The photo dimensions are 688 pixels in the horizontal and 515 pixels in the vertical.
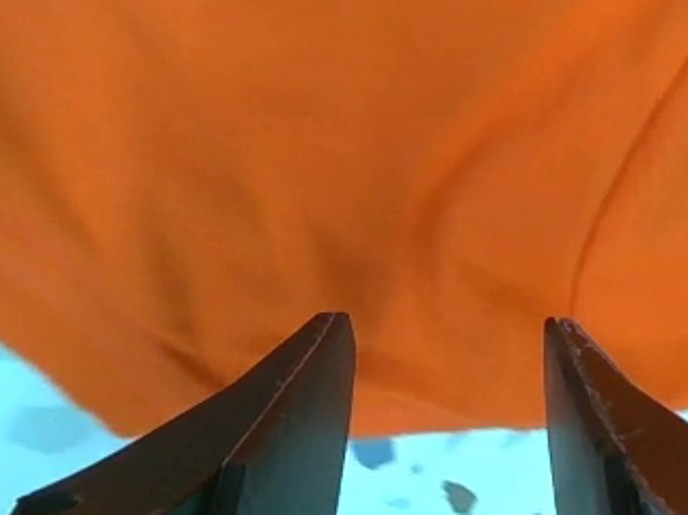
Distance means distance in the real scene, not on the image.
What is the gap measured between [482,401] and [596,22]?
0.102 m

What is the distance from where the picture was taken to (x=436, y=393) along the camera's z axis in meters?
0.221

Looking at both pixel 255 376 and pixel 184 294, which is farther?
pixel 184 294

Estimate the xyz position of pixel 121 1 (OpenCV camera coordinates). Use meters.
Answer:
(-0.046, -0.054, 0.184)

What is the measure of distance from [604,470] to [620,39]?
133mm

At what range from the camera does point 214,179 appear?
0.200 metres

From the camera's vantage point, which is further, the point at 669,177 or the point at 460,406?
the point at 460,406

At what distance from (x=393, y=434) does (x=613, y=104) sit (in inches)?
4.03

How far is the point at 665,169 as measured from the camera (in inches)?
7.80

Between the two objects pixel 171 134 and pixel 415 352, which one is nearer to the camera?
pixel 171 134

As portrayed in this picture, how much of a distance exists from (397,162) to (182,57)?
5.3cm

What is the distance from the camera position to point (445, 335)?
216 mm

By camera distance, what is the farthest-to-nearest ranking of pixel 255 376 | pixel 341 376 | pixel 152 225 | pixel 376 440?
pixel 376 440
pixel 152 225
pixel 341 376
pixel 255 376

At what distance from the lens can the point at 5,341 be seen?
0.214 metres

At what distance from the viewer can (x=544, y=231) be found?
205 mm

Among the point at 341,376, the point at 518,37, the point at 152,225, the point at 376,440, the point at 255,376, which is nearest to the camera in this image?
the point at 255,376

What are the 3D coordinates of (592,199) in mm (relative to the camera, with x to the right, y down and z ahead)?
(61, -14, 201)

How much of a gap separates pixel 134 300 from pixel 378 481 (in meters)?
0.084

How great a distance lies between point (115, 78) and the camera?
191 millimetres

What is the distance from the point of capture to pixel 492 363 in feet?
0.717

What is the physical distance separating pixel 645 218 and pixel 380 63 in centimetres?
7.7

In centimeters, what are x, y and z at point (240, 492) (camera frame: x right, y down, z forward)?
(-0.9, 2.1, 8.2)

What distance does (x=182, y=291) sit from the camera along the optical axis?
0.695 feet
